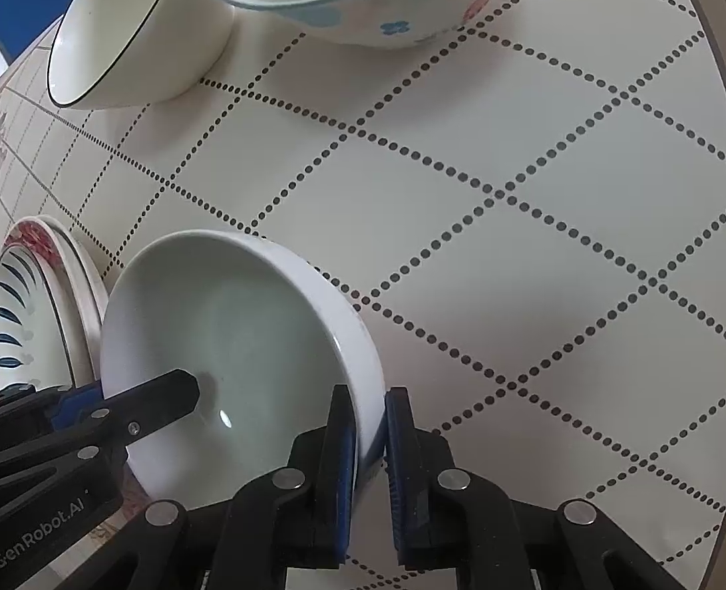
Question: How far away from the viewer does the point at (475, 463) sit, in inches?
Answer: ~5.6 inches.

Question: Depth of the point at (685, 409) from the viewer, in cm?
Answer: ~11.0 centimeters.

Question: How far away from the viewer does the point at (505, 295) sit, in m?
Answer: ~0.135 meters.

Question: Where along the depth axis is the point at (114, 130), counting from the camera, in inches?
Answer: ~8.3 inches.

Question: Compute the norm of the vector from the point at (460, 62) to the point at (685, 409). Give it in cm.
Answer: ~15.3 centimeters.

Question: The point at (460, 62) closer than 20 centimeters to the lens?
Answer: Yes.

